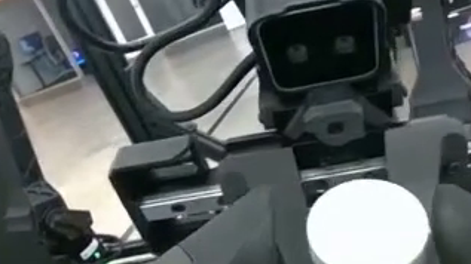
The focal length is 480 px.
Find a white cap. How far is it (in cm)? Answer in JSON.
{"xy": [369, 223], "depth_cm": 10.4}
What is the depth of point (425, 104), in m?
0.509
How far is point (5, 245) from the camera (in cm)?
213.8
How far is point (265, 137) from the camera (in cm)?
19.2
